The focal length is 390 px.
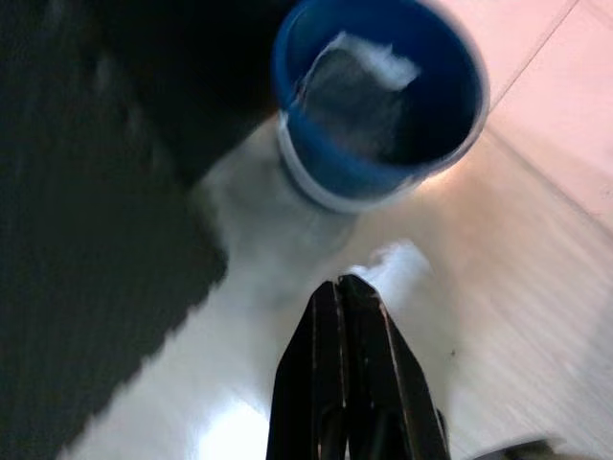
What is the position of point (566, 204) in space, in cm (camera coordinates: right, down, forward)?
(57.1, -5.2, 85.3)

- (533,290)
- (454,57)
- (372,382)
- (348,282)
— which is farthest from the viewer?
(533,290)

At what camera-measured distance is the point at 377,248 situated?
77.2cm

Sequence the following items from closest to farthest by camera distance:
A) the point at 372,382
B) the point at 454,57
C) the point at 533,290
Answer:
the point at 372,382 < the point at 454,57 < the point at 533,290

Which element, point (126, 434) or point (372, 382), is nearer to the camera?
point (372, 382)

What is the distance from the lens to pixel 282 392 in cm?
7.2

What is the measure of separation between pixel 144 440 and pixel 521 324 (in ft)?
2.326

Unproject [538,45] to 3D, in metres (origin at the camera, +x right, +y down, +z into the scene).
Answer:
(0.559, -0.443, 0.936)

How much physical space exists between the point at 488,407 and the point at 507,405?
37 millimetres

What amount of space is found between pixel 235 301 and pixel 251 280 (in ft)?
0.157

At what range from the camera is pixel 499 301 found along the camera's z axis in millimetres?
759

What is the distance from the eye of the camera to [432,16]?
61.4cm

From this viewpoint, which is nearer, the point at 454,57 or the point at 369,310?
the point at 369,310

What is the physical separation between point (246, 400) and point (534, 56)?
0.999 m

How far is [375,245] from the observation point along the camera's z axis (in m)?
0.774

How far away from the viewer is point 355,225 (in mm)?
782

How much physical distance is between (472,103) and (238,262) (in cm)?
47.9

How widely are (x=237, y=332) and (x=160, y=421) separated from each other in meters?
0.189

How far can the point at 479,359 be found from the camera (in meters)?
0.700

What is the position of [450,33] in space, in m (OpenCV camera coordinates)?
(0.222, -0.306, 0.605)

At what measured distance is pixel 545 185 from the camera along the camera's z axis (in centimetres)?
85.6

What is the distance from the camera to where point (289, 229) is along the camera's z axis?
765mm
